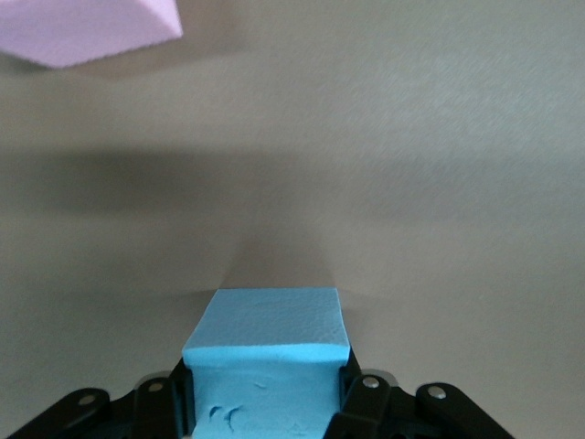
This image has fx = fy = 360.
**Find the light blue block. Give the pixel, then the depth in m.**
(267, 361), 0.119 meters

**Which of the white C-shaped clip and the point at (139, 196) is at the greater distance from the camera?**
white C-shaped clip not visible

